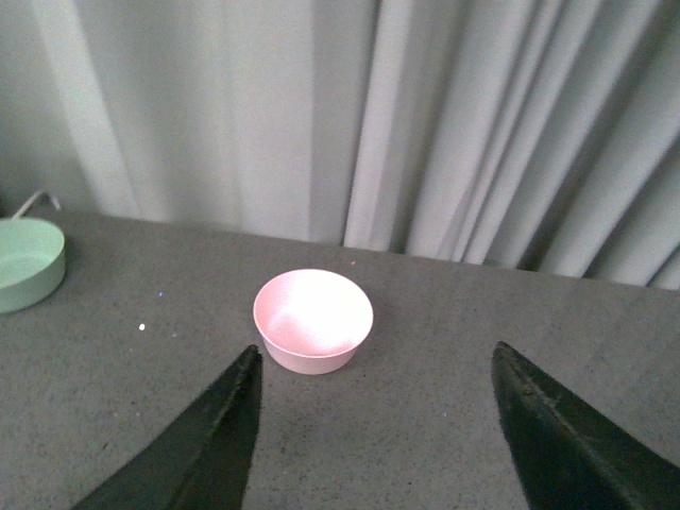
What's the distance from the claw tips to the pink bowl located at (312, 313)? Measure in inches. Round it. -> 15
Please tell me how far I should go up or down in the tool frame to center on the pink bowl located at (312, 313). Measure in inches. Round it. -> down 9
